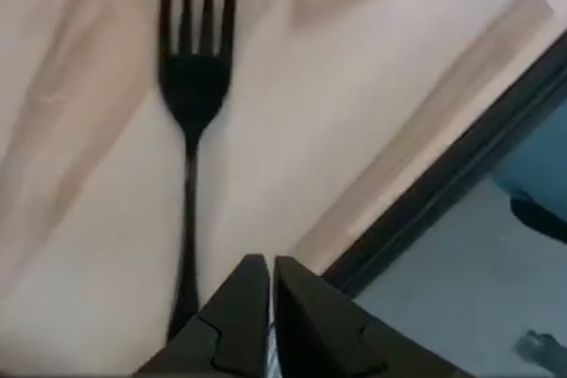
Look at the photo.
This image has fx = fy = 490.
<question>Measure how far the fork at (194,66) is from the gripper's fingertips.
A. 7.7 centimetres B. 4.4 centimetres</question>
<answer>A.</answer>
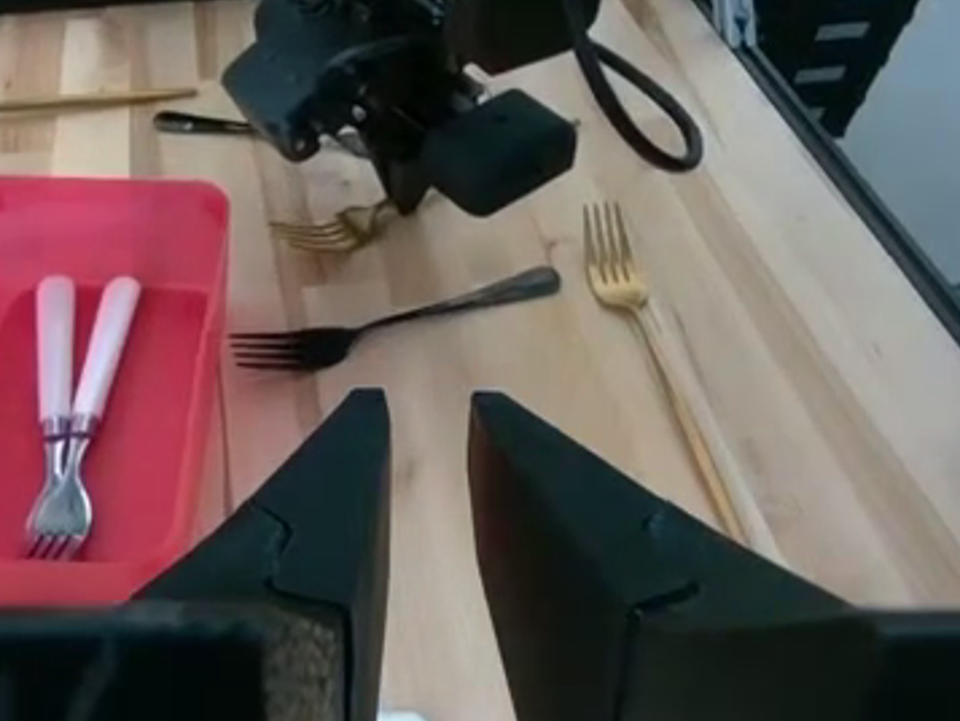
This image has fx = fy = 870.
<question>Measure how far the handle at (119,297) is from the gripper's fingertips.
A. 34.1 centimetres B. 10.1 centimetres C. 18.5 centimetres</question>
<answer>A.</answer>
